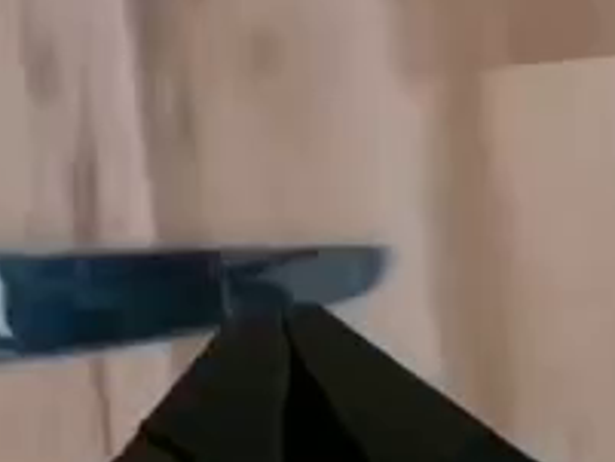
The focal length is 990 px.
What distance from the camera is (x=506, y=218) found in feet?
0.563

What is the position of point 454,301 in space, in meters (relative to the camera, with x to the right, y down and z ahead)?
(0.024, 0.011, 0.169)

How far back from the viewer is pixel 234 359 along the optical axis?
0.292 ft

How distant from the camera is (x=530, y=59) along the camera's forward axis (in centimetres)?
17.5

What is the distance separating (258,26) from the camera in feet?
0.551

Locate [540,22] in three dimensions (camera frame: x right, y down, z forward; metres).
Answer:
(0.040, -0.036, 0.176)

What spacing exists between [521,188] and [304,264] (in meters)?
0.039

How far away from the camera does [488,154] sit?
172 mm

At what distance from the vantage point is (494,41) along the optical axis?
17.4 centimetres

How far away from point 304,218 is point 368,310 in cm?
1.8

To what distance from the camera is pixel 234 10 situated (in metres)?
0.167

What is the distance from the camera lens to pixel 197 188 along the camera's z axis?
0.164 m

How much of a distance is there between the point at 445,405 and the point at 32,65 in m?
0.106

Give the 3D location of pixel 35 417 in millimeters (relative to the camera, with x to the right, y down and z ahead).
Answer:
(-44, 30, 156)

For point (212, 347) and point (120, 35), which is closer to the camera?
point (212, 347)

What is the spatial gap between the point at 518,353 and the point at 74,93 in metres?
0.085

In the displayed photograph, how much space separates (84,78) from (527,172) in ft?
0.251

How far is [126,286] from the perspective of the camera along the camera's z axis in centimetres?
16.0

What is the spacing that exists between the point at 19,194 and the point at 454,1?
3.19 inches
